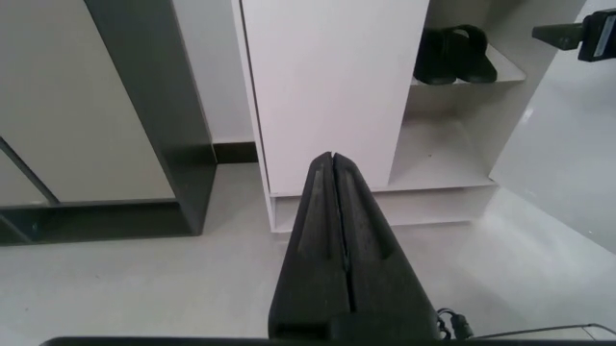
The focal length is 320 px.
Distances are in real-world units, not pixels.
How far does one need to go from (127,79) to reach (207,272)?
379 mm

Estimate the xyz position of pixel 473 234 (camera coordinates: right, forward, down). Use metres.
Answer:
(0.355, 0.679, 0.126)

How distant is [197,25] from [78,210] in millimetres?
475

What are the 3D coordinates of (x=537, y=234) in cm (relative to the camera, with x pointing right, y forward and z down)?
(49.6, 67.9, 12.6)

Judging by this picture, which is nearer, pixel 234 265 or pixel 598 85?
pixel 598 85

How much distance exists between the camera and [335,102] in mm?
464

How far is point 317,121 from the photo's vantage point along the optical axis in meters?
0.485

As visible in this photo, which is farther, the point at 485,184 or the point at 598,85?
the point at 485,184

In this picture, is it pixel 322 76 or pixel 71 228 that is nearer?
pixel 322 76

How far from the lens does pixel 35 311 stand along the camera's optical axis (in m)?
0.570

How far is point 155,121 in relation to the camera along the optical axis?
49.6 centimetres

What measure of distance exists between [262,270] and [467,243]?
431 mm

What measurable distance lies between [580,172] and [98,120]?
734mm

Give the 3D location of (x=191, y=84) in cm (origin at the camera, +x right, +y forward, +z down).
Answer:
(-25.0, 66.7, -19.7)

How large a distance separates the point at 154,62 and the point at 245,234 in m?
0.373

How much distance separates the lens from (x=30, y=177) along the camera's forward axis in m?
0.529

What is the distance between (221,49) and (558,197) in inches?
26.55

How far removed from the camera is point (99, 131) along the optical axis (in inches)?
18.73

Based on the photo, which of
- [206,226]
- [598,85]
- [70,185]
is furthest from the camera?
[206,226]

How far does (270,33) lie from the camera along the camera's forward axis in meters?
0.389

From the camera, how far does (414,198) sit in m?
0.710

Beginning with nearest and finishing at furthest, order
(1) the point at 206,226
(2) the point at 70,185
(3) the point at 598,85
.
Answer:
(3) the point at 598,85 < (2) the point at 70,185 < (1) the point at 206,226

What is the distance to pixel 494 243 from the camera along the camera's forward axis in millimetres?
665
